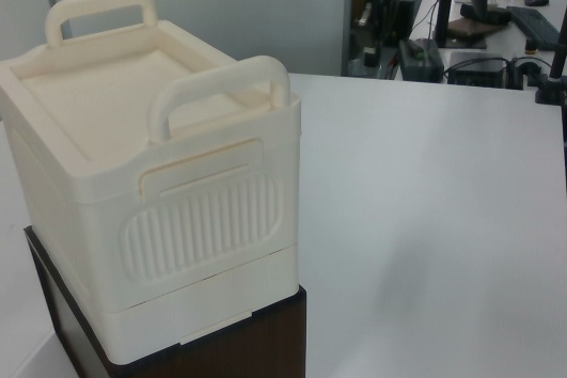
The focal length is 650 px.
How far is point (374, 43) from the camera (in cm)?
102.7
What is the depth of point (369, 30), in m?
0.992
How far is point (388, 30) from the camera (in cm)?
106.2
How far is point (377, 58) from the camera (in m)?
1.067
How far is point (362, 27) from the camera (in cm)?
99.0
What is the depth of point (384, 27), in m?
1.030
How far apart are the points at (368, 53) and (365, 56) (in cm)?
0.7
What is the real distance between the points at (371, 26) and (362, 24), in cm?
1.3
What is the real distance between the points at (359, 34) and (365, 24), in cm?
2.7
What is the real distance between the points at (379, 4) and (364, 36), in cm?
5.0
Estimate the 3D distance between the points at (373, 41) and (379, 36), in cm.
2.7
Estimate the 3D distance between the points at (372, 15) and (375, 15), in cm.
0.6
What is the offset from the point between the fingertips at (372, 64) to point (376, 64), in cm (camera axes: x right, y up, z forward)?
0.4, -0.4, -1.4
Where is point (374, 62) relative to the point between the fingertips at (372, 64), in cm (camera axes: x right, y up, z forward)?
0.0, -0.1, -1.5
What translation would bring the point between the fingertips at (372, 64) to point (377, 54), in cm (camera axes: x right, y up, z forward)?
0.3, 0.9, -2.5
